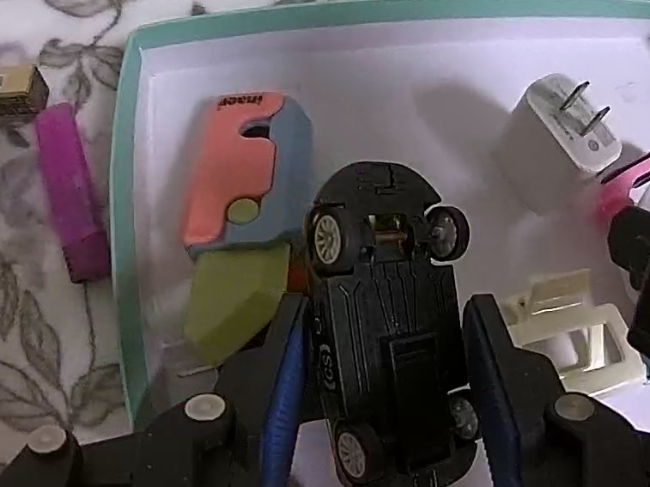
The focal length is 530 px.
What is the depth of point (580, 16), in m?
0.26
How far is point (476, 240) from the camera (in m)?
0.21
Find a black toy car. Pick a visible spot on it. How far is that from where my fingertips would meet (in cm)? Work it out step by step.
Where the fingertips would meet: at (381, 313), depth ≈ 13.1 cm
Black toy car: at (386, 319), depth ≈ 10.3 cm
Ahead = object depth − fingertip depth = 10.3 − 13.1 = -2.8 cm
Right of the fingertips ≈ 0.1 cm
Down from the fingertips ≈ -0.6 cm
Total distance = √(ahead² + right² + down²) = √((-2.8)² + 0.1² + (-0.6)²) = 2.9 cm
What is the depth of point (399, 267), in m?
0.11
